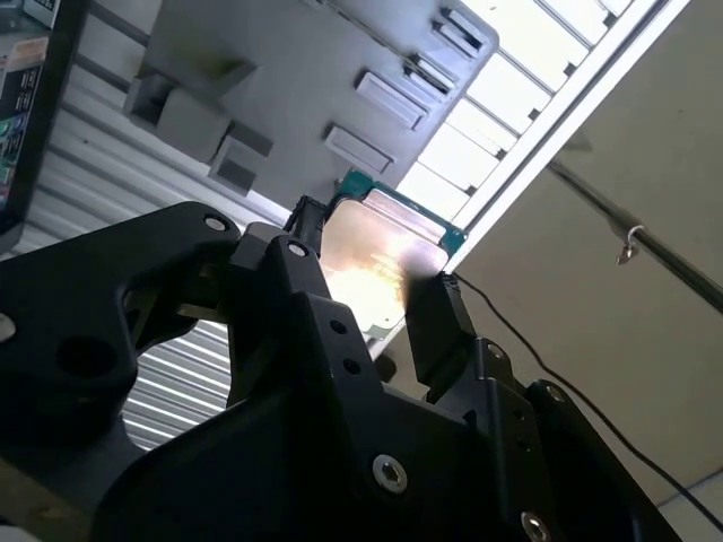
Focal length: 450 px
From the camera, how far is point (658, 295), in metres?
1.467 m
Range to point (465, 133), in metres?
0.372 m
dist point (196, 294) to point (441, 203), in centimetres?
33.1 cm
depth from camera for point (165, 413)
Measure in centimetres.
54.2 cm
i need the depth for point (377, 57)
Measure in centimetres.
33.2 cm
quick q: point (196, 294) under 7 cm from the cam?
No
